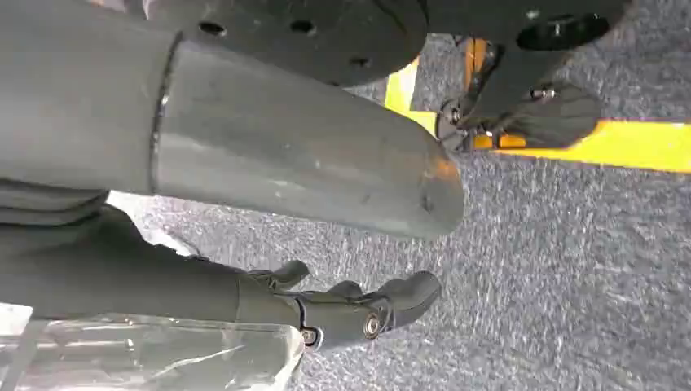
Prompt: For this image, determine the depth of the spot at pixel <437, 24>.
(a) 21.4 centimeters (b) 39.2 centimeters (c) 71.8 centimeters (d) 11.7 centimeters
Response: a

Prompt: how far behind the spot at pixel <519, 48>, depth-wise, is the spot at pixel <649, 57>?
(a) 44.4 centimeters (b) 25.9 centimeters (c) 8.8 centimeters (d) 15.1 centimeters
Response: b

Prompt: Which is nearer to the camera, would you say: the spot at pixel <301, 240> or the spot at pixel <550, 230>?
(a) the spot at pixel <301, 240> (b) the spot at pixel <550, 230>
Response: b

Prompt: Tell me the distance from the viewpoint to the spot at pixel <159, 214>.
(a) 77.9 centimeters (b) 134.0 centimeters (c) 396.7 centimeters (d) 230.6 centimeters
Response: b

Prompt: The spot at pixel <547, 226> is how far from the spot at pixel <649, 57>?
(a) 28.0 centimeters (b) 15.1 centimeters (c) 8.2 centimeters
Response: a

